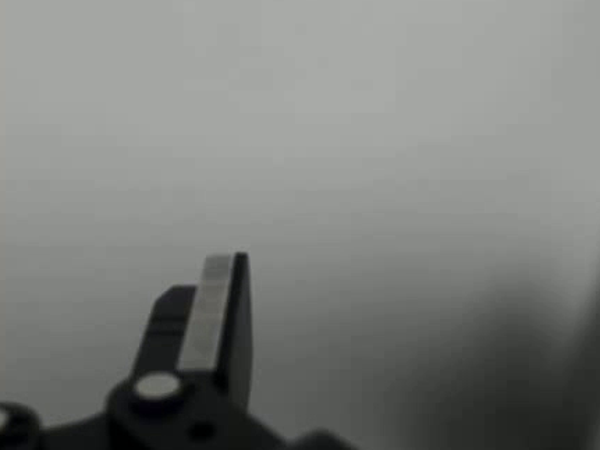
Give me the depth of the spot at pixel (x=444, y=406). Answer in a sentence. That's 289 mm.
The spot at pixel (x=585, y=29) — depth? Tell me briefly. Somewhere near 244 mm.
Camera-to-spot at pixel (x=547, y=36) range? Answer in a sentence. It's about 246 mm away.
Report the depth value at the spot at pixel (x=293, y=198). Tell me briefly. Roughly 270 mm from the viewpoint.
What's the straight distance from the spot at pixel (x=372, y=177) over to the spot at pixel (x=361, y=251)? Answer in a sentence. The distance is about 22 mm.
